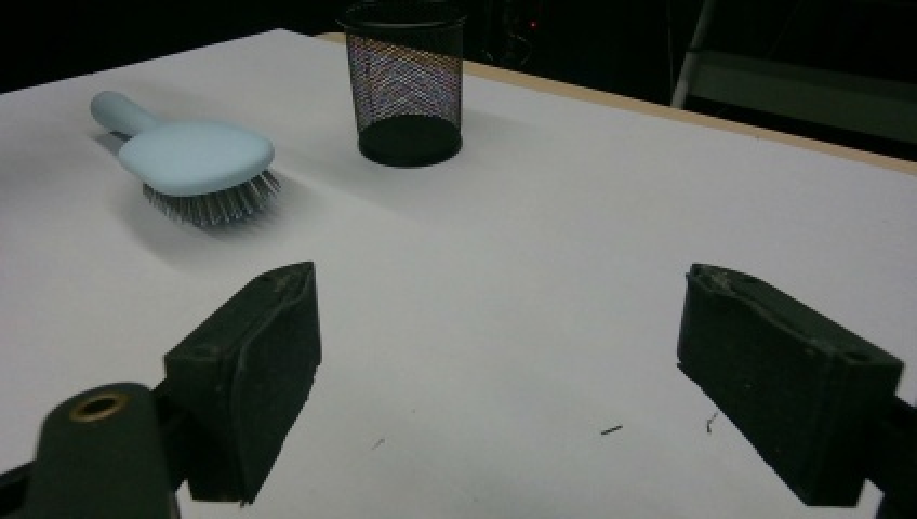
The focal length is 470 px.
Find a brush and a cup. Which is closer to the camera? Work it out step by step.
Brush: at (195, 158), depth: about 26.7 cm
Cup: at (407, 83), depth: about 31.1 cm
Compare the depths: 26.7 < 31.1
Closer to the camera: brush
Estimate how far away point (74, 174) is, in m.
0.335
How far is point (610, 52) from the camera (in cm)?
162.4
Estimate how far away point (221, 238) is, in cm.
28.0
